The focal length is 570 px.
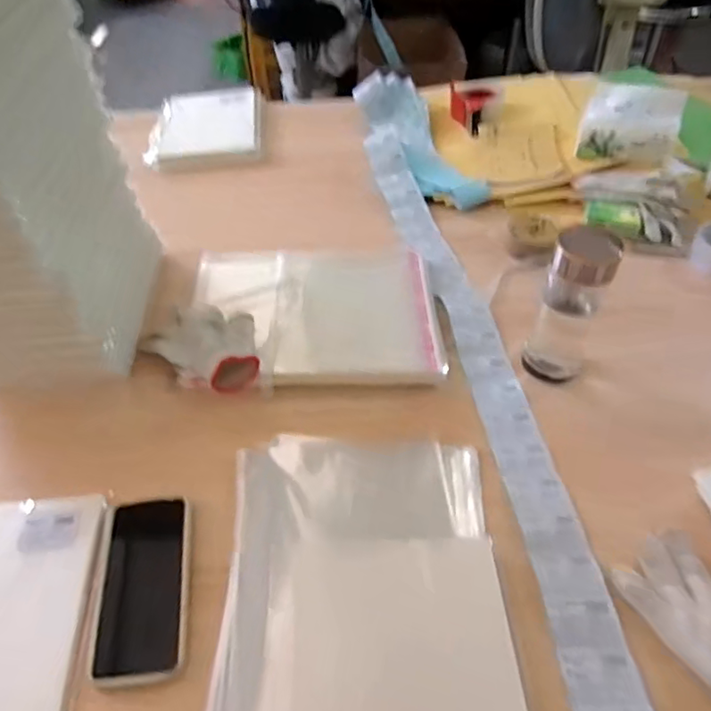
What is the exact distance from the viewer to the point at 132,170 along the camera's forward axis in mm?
992

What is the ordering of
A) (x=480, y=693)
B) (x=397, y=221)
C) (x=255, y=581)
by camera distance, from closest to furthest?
1. (x=480, y=693)
2. (x=255, y=581)
3. (x=397, y=221)

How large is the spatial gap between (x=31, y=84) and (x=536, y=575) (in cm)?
68.2

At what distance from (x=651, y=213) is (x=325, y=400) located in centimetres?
58.8

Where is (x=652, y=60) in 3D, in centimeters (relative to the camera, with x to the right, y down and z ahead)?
(123.1, -123.7, 243.7)

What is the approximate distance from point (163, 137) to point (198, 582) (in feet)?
2.94

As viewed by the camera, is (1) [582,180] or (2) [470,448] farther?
(1) [582,180]

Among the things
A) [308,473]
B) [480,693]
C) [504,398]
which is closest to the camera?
[480,693]

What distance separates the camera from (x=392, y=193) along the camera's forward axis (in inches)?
37.42

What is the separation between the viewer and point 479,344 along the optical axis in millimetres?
750

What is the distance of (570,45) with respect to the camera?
4.548 feet

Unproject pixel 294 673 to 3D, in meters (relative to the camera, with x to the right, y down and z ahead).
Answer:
(-0.052, 0.260, 0.488)

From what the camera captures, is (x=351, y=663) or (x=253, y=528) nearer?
(x=351, y=663)

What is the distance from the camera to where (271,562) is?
1.818 feet

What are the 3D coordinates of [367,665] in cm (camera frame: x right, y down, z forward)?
(0.8, 25.9, 50.5)

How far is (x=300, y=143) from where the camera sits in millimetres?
1130

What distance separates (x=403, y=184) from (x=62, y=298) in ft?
1.94

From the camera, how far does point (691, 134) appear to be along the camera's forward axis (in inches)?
41.37

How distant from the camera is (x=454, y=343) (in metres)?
0.75

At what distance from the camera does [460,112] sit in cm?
110.2

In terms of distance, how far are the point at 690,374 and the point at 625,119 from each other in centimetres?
46.9

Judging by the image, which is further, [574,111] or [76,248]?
[574,111]

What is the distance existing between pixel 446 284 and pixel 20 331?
21.74 inches
